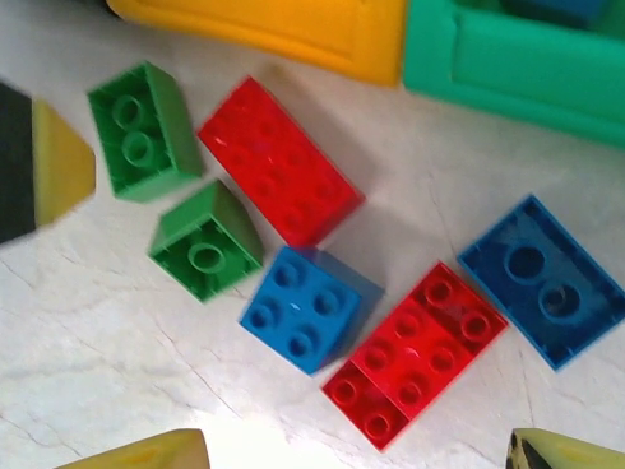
[request] Suppose a detector swapped the horizontal pixel positions of the green brick located at (140, 111) and the blue brick located at (540, 277), with x growing rightward. Would the x-value it gives the blue brick located at (540, 277) be too small or too large?
[reply] Too small.
[request] If this photo were flipped upside down, would the red lego located at (291, 181) appear above the blue brick located at (540, 277)?
[reply] No.
[request] If the green brick located at (140, 111) were pushed directly toward the centre of the photo, which way would it move in the image, right or left?
[reply] Right.
[request] Which vertical edge of the frame is the closest one to the blue brick located at (540, 277), right or left?
[reply] Right.
